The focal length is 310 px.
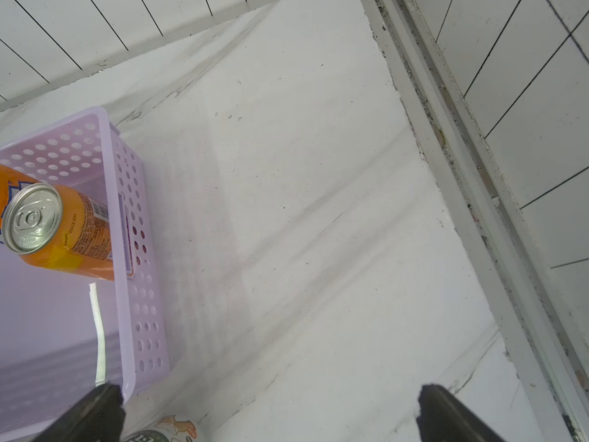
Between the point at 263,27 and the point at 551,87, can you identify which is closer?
the point at 551,87

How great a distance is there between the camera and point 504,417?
254 mm

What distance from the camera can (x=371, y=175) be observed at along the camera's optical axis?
32.3cm

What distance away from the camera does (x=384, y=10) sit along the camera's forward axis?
0.394m

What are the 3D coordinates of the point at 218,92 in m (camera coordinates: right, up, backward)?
(-0.095, 0.147, -0.376)

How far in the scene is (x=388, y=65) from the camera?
14.41 inches

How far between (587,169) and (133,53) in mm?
524

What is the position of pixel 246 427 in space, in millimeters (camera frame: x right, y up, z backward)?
(-44, -172, -270)

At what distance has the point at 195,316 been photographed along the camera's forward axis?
30.2 centimetres

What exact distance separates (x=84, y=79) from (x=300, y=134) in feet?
1.072

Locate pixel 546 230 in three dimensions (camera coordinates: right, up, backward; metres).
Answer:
(0.239, -0.009, -0.313)

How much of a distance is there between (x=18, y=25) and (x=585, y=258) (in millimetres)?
671

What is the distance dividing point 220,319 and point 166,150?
0.199 m

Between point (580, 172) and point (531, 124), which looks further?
point (531, 124)

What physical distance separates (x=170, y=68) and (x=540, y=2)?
1.257 feet

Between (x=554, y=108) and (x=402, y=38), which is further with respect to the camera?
(x=402, y=38)

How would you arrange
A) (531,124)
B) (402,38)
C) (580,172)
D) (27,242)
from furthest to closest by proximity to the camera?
(402,38) > (531,124) > (580,172) > (27,242)

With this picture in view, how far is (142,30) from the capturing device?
415 mm

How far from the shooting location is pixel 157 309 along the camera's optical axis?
0.975ft

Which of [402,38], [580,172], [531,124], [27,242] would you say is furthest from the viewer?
[402,38]

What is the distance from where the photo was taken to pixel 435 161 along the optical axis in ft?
1.084

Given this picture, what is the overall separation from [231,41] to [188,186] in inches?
7.52

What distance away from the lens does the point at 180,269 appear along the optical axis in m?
0.318
